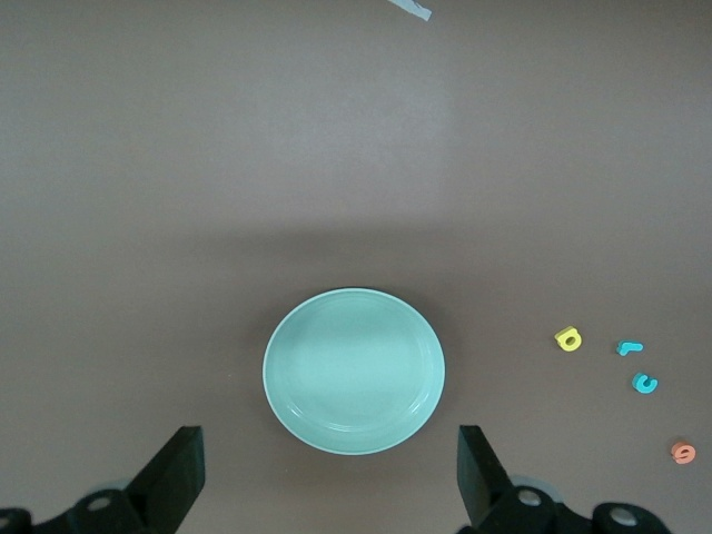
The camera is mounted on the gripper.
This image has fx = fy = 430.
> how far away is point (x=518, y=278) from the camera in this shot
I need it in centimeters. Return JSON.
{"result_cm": 47.7}
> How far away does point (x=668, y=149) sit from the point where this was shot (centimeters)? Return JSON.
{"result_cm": 45.0}
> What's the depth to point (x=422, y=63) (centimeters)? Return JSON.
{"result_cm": 42.5}
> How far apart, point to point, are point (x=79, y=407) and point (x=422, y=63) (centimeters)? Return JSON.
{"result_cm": 53.6}
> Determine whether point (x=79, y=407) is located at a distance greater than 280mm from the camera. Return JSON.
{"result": true}
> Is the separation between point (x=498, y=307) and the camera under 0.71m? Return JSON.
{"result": true}
